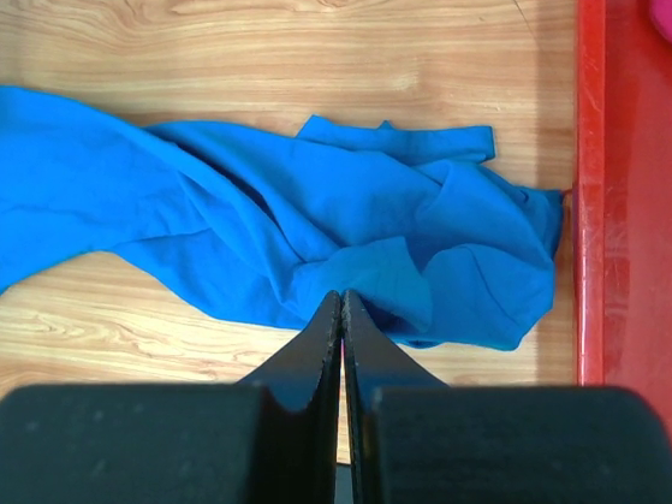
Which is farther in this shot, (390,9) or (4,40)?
(4,40)

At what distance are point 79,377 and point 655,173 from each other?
483 millimetres

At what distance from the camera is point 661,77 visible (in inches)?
11.58

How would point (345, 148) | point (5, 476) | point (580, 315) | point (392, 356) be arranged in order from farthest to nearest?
1. point (345, 148)
2. point (580, 315)
3. point (392, 356)
4. point (5, 476)

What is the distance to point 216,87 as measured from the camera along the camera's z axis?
14.65 inches

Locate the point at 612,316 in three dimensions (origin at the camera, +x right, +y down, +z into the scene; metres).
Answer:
(0.186, 0.044, 0.309)

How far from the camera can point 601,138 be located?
24.2cm

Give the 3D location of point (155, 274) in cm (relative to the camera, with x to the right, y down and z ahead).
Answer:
(-14.3, 1.8, 37.1)

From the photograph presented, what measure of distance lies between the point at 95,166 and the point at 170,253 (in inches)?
3.78

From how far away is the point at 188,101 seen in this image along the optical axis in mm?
379

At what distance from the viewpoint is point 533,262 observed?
28.8cm

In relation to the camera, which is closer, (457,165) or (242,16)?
(457,165)

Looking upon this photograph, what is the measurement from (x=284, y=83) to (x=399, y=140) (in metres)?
0.10

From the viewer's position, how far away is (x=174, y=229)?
14.70 inches

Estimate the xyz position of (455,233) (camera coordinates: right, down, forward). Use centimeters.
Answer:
(7.8, -1.2, 30.3)

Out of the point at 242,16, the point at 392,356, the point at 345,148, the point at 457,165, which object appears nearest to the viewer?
the point at 392,356

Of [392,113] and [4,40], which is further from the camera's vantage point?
[4,40]

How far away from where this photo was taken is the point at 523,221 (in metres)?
0.29

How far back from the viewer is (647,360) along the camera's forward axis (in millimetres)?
306

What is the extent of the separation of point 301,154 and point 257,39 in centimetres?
10.5

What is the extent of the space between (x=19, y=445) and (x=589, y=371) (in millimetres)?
273

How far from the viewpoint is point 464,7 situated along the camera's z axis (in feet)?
1.07

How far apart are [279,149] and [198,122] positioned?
7.1 cm
